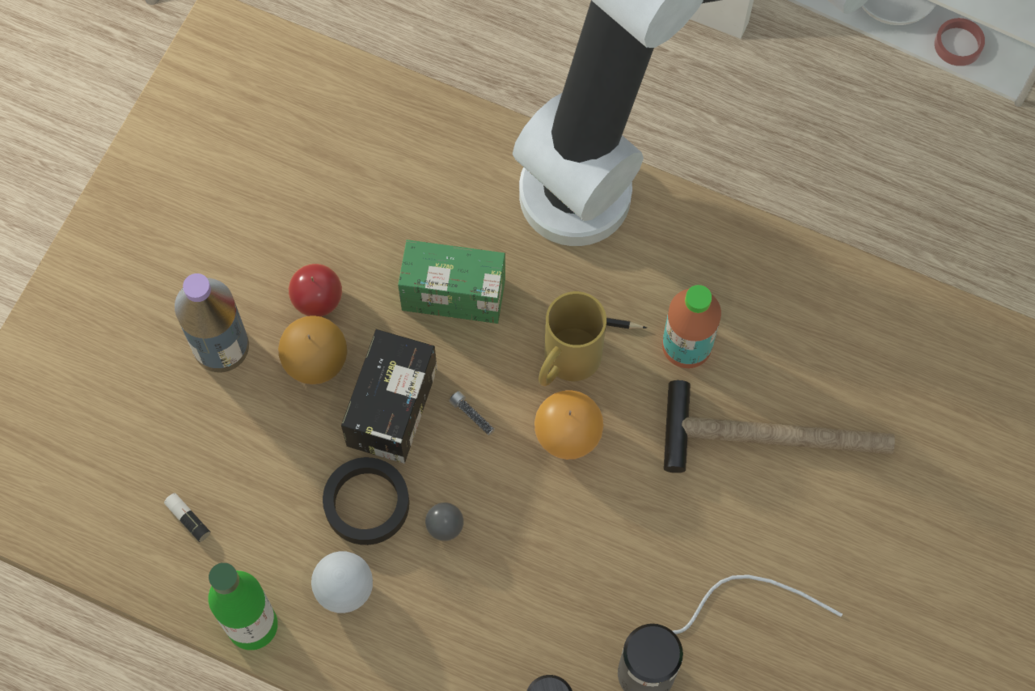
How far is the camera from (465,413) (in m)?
2.211

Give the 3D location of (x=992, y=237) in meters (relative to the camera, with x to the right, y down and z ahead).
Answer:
(0.875, -0.199, 3.346)

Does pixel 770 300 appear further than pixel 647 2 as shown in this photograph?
Yes

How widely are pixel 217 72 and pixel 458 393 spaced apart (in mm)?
559

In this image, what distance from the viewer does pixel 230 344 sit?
2.175 metres

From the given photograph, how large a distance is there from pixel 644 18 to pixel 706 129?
1542 millimetres

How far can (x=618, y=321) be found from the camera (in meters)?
2.255

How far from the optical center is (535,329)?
7.420ft

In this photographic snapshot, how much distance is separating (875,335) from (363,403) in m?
0.643

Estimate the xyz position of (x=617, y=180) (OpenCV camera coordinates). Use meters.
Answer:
(0.121, -0.201, 2.203)

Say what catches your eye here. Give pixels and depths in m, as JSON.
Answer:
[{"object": "battery", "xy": [187, 517], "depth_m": 2.154}]

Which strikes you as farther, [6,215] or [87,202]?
[6,215]

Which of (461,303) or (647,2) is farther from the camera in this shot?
(461,303)

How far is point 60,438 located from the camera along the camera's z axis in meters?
2.209

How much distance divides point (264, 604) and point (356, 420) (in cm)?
25.0

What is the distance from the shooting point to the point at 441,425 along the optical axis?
221.6cm

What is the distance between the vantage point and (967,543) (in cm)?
216.3

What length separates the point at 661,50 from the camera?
11.444 ft
